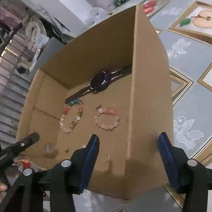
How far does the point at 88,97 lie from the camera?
318 millimetres

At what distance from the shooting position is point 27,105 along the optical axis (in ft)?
0.973

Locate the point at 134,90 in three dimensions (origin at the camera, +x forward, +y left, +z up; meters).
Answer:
(0.101, -0.021, 0.012)

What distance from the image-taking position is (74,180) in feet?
0.226

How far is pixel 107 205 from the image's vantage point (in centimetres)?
18.9

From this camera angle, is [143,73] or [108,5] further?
[108,5]

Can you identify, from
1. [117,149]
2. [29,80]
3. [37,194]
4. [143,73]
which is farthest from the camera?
[29,80]

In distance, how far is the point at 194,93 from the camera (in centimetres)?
16.5

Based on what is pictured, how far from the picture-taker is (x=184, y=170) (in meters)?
0.066

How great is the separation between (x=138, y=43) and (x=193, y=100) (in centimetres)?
11.3

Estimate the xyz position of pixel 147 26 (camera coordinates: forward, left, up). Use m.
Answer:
(0.151, -0.050, 0.104)

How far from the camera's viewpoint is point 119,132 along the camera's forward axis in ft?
0.738

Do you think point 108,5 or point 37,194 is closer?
point 37,194

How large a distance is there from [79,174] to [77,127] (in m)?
0.235

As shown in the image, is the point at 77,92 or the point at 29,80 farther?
the point at 29,80

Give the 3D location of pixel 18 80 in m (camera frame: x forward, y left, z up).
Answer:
(2.165, 1.657, 0.449)

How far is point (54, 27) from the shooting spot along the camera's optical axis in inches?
65.58

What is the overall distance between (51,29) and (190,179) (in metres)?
2.213

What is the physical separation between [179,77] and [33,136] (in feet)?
0.915

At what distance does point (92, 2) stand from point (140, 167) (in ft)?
7.306

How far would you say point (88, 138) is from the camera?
10.54 inches

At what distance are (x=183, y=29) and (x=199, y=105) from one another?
16.8cm

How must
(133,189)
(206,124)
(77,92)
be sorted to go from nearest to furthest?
(133,189) < (206,124) < (77,92)
